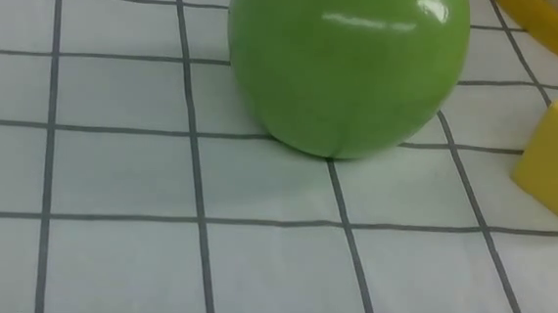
Q: Does the spot at pixel column 161, row 53 fall at a range of less than 200 millimetres from the camera? True or false?
A: False
Q: Does the spot at pixel column 151, row 182 fall at a range of less than 200 millimetres from the camera? True or false?
A: False
Q: Does the spot at pixel column 471, row 115 fall at a range of less than 800 millimetres from the camera? True or false?
A: True
Q: Does the spot at pixel column 419, row 85 fall at a range of less than 200 millimetres from the camera? True or false?
A: False
Q: Does the spot at pixel column 467, row 18 fall at a range of less than 500 millimetres from the camera? True or false?
A: True
Q: Does the spot at pixel column 455, row 245 fall at a range of less than 210 millimetres from the camera? True or false?
A: False
